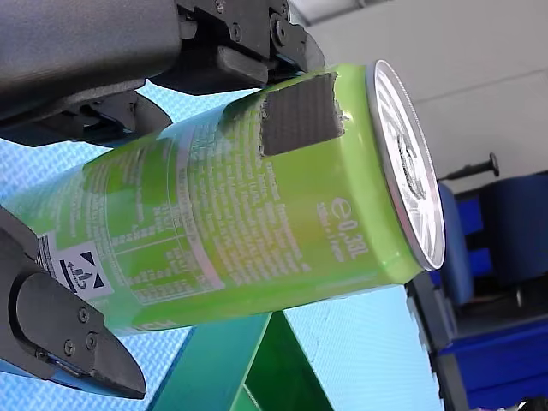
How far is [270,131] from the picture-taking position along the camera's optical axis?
12.4cm

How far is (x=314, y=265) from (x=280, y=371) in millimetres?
182

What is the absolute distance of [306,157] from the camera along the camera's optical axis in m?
0.12

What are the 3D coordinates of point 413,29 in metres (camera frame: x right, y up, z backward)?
(0.748, 0.889, -2.189)

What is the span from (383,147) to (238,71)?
0.03m

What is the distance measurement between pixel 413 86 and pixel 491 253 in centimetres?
80.5

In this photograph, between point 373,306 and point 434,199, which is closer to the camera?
point 434,199

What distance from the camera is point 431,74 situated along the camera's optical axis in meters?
2.26

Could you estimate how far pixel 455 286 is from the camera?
77.64 inches

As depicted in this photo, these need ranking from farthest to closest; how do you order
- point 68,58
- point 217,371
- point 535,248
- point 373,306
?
1. point 535,248
2. point 373,306
3. point 217,371
4. point 68,58

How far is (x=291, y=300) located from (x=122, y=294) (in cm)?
4.4

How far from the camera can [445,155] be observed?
94.78 inches

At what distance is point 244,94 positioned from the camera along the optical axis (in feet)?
1.29

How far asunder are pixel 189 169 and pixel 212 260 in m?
0.02

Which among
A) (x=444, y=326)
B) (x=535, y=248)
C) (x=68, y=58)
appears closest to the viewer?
(x=68, y=58)

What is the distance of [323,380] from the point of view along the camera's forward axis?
1.320 feet

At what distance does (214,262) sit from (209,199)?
1.5cm

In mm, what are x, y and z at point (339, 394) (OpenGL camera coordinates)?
(78, -122, -425)

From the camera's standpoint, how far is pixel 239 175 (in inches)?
4.94

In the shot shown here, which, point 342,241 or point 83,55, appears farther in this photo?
point 342,241

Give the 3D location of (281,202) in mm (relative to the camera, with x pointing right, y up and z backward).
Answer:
(9, 7, -121)

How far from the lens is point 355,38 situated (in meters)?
2.31

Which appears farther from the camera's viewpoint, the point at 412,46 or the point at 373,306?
the point at 412,46
